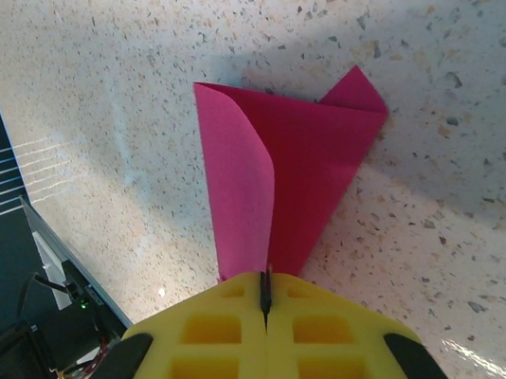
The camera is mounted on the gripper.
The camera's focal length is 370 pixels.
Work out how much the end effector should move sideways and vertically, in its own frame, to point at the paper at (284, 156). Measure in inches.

The sideways and vertical offset from the gripper's axis to the paper at (284, 156) is 0.2 in right and 0.8 in up.

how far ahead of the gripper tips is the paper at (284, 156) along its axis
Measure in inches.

Along where the gripper points, the separation between its tips and the paper at (284, 156) is 1.4 in.

